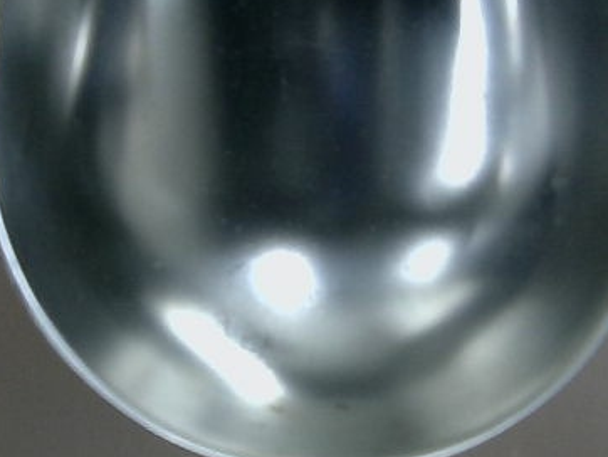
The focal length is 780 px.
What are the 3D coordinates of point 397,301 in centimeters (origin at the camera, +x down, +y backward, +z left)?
(1.3, -13.3, -1.6)

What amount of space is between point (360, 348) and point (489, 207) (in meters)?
0.03

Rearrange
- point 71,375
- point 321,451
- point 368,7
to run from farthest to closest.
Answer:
point 71,375 > point 368,7 > point 321,451

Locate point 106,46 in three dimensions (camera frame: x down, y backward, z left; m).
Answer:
(-0.032, -0.137, 0.035)

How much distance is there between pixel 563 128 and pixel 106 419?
25.1cm

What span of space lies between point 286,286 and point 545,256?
4.4cm

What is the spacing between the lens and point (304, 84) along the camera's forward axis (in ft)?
0.46

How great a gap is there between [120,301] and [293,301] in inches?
1.15

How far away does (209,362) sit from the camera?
127mm

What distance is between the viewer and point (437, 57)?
14.0 centimetres

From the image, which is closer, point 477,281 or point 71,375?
point 477,281

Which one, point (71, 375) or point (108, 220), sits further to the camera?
point (71, 375)

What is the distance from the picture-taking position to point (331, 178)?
5.40 inches

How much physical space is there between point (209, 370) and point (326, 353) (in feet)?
0.07

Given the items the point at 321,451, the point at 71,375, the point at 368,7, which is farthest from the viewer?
the point at 71,375

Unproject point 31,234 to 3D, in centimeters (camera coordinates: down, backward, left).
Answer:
(0.1, -12.8, 4.6)

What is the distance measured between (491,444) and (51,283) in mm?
287

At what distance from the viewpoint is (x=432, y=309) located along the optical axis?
133mm

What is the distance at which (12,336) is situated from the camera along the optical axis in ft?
1.04

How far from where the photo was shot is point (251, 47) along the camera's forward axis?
0.459 feet

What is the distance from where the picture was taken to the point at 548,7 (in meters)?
0.14

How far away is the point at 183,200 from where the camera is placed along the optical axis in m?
0.13

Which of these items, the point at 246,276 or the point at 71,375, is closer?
the point at 246,276
